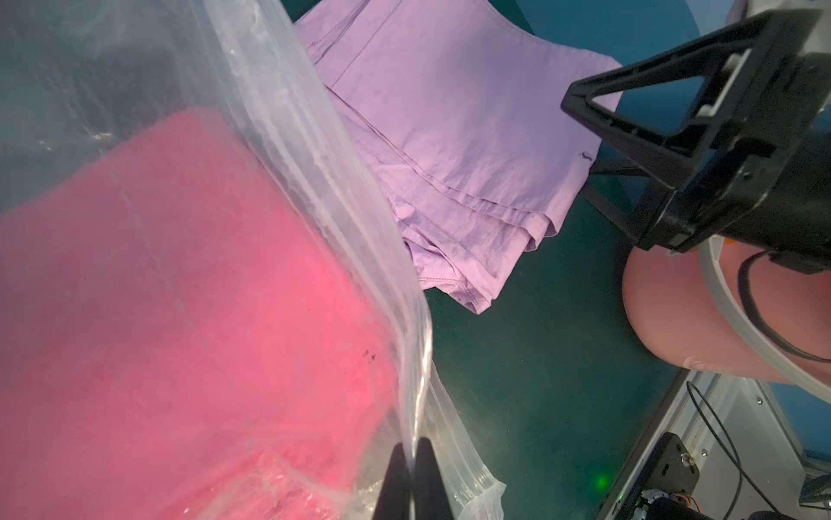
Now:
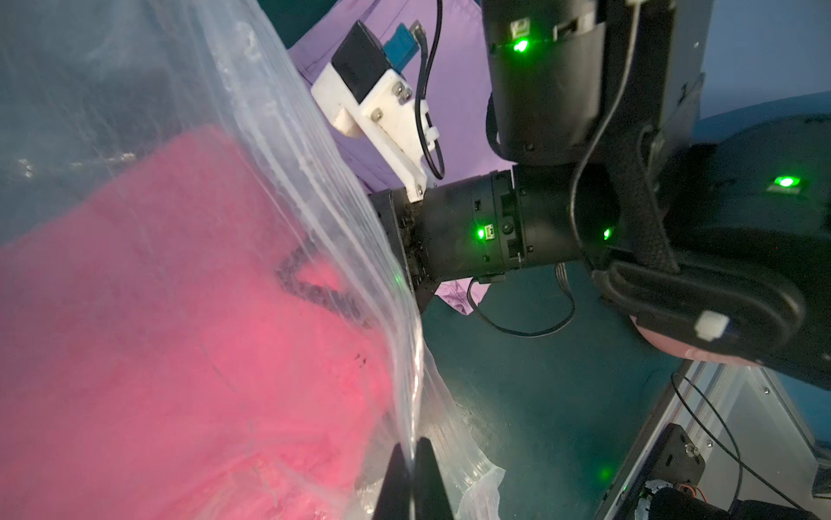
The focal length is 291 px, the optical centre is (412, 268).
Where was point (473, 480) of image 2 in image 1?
[474, 494]
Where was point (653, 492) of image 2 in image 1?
[649, 501]
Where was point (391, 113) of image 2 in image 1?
moved
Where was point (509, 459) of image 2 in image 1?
[507, 468]
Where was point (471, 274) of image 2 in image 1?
moved
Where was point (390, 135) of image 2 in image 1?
moved
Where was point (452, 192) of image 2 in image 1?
moved
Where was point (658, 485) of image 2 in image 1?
[655, 495]
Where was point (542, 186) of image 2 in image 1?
moved
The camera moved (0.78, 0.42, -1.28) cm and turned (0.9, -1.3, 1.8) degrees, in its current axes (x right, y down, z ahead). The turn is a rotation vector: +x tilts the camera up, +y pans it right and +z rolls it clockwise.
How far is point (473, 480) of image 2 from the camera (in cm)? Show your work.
Same point in image 1: (474, 494)
Lens distortion: small, but non-square pixels can throw off triangulation
Depth by eye ≈ 27.9 cm
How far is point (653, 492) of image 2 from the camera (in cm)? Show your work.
Same point in image 1: (649, 501)
Lens distortion: small, but non-square pixels can throw off triangulation
Depth by eye ≈ 32.7 cm
